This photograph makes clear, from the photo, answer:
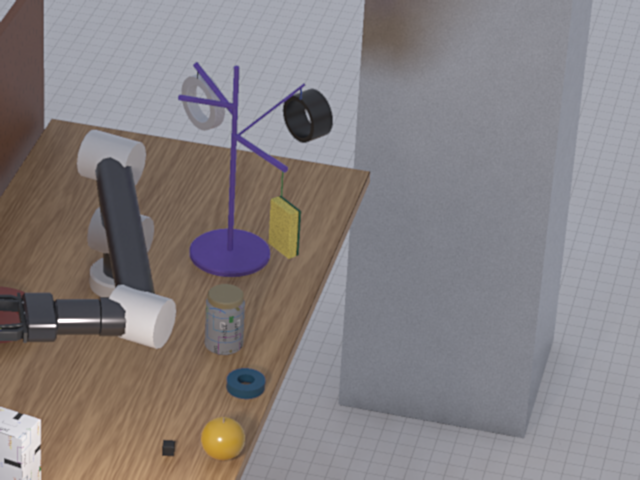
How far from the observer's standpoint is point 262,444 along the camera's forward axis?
619.8 cm

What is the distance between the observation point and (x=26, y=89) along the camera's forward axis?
5655 millimetres

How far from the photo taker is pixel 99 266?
5.28 meters

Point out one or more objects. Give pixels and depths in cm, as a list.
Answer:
- sponge (284, 227): 515.8 cm

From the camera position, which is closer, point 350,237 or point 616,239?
point 350,237

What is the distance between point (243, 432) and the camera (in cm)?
483.1

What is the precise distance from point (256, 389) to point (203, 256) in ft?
1.48

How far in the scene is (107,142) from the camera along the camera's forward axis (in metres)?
5.06

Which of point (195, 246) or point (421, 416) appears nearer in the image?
point (195, 246)

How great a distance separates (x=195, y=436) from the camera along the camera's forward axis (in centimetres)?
489.8

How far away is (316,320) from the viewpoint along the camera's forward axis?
21.723ft

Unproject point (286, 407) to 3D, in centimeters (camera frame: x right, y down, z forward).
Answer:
(-7.7, 38.3, 632.0)

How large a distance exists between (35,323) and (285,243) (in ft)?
2.09

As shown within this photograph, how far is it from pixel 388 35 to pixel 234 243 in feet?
2.17

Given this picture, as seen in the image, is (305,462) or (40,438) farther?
(305,462)

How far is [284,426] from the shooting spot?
6259mm

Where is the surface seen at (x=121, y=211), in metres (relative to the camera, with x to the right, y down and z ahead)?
(-0.355, -0.051, 4.944)

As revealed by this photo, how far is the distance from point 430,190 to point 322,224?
528mm
